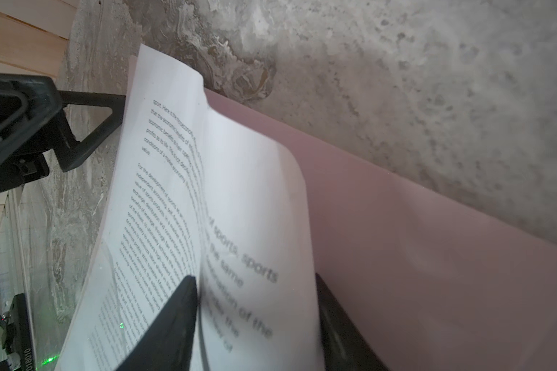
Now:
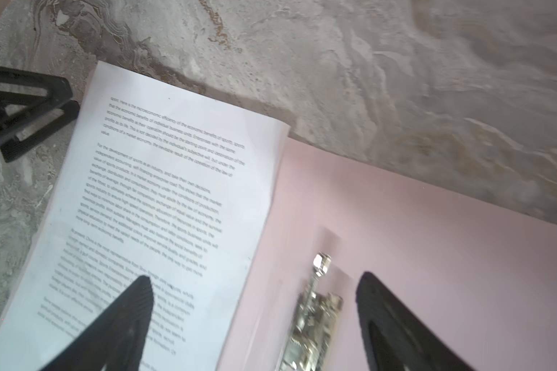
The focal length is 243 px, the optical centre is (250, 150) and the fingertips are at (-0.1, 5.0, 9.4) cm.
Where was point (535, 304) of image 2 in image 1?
out of view
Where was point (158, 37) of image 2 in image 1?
out of view
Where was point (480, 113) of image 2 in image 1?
out of view
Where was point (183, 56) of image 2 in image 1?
[242, 4]
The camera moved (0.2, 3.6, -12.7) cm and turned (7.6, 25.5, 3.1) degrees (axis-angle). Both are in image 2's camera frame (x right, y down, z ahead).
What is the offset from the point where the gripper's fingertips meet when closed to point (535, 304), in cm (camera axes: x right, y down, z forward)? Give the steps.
Match in image 1: out of view, so can't triangulate
Estimated depth ≈ 16.0 cm
Right of the camera ≈ 18.9 cm
Down from the camera ≈ 9.5 cm
From the fingertips = (right, down, depth) - fingertips = (18.9, 9.5, 16.0) - (-0.1, 5.0, 9.4) = (19.0, 4.5, 6.6) cm
Would the fingertips close on that exact spot? no
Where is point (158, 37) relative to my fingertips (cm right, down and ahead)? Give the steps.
Match in image 1: out of view, so can't triangulate
Estimated depth ≈ 26.7 cm
Right of the camera ≈ -10.1 cm
Down from the camera ≈ -11.7 cm
From the fingertips = (right, down, depth) - fingertips = (-10.1, -11.7, 26.7) - (-0.1, 5.0, 9.4) = (-10.0, -16.7, 17.3) cm
Would the fingertips close on that exact spot? no
